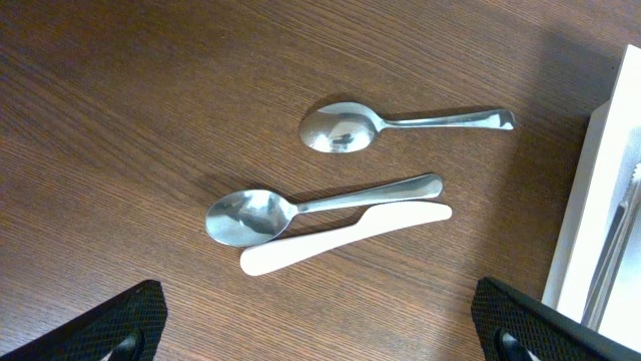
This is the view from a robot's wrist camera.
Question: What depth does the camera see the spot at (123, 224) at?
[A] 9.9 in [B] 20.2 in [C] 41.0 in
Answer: A

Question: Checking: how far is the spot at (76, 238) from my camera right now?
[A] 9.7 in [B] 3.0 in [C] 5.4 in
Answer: A

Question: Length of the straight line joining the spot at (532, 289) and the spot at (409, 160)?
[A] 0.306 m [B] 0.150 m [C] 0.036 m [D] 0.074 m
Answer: B

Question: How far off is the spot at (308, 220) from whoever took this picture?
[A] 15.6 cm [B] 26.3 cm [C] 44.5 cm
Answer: B

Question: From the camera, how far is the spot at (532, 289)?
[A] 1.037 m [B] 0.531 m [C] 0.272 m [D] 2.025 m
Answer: C

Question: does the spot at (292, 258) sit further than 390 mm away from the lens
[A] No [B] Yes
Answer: A

